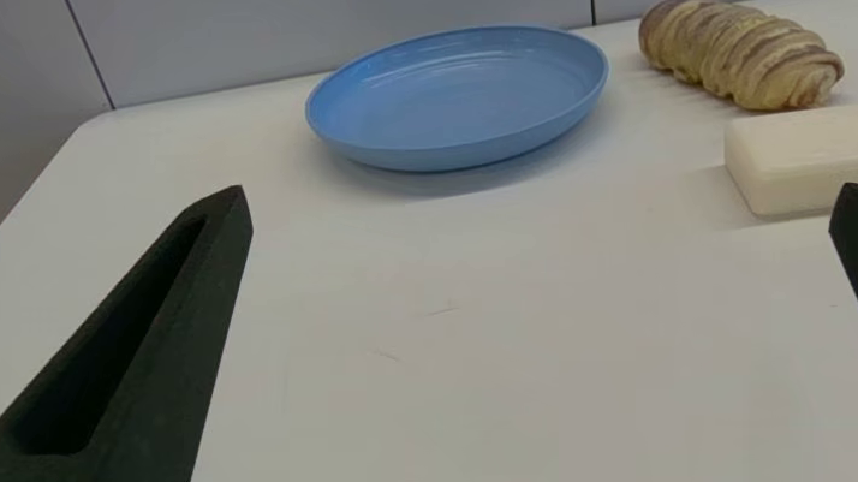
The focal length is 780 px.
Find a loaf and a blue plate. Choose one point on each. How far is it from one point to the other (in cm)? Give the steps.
Loaf: at (730, 48), depth ≈ 47.4 cm
Blue plate: at (463, 96), depth ≈ 54.8 cm
Difference in the image plane ≈ 16.7 cm
Depth difference = 54.8 - 47.4 = 7.4 cm
Total distance = sqrt(difference in the image plane^2 + depth difference^2) = sqrt(16.7^2 + 7.4^2) = 18.3 cm
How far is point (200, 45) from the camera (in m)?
0.625
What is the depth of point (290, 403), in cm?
32.1
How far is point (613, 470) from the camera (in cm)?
26.9
